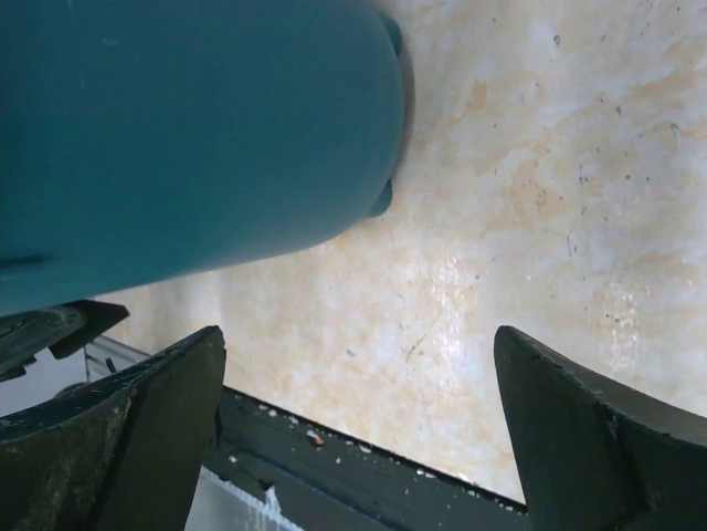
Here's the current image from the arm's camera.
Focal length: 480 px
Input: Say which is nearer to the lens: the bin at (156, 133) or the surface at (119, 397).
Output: The surface at (119, 397) is closer to the camera.
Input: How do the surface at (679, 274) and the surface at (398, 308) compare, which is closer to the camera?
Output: Pretty sure it's the surface at (679, 274).
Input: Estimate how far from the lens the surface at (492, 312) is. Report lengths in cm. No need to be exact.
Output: Maybe 32 centimetres.
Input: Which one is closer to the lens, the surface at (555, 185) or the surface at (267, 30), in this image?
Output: The surface at (267, 30) is the nearer one.
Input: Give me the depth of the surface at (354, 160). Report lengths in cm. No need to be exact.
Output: Approximately 29 centimetres.
